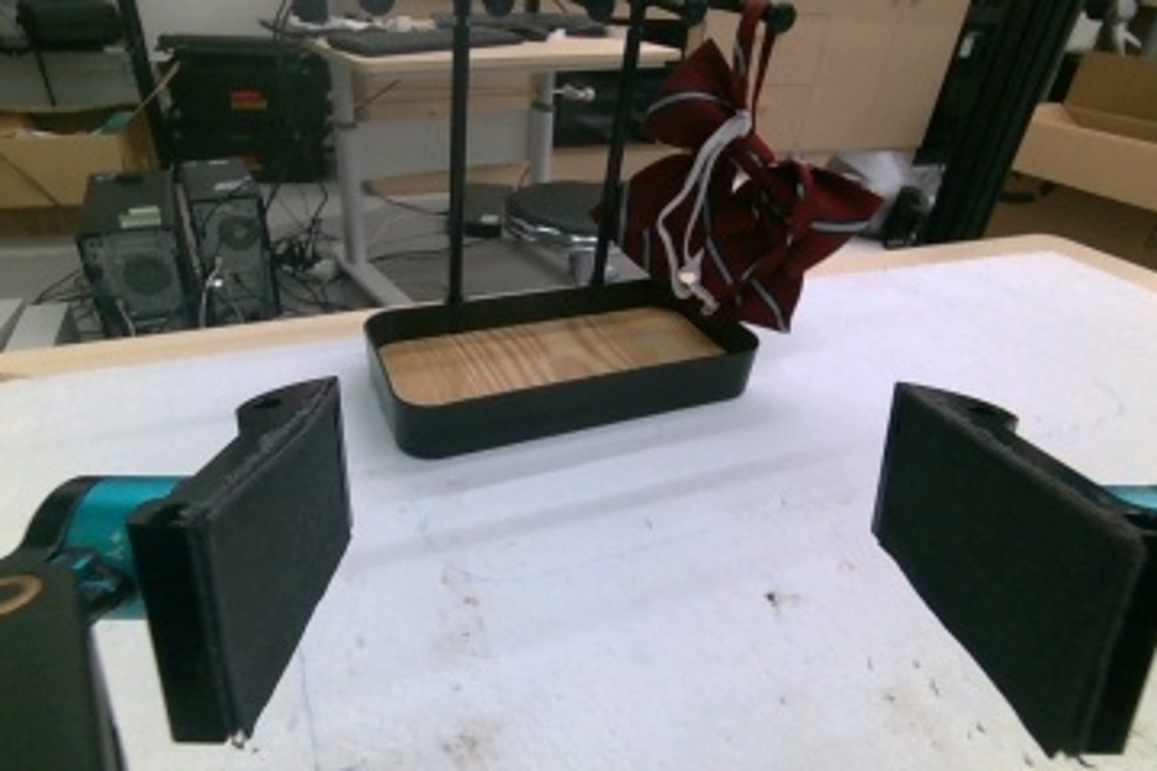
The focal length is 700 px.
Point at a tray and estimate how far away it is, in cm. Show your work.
Location: (502, 371)
Edges: (378, 388), (758, 342)
Size in pixels = sqrt((758 - 378)**2 + (388 - 342)**2) = 383 px
Physical size ~ 20.6 cm
Distance = focal length * physical size / size in pixels = 700 * 20.6 / 383 = 37.7 cm
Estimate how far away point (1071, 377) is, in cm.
43.0
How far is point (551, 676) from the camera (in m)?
0.238
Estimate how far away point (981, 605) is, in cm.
7.7
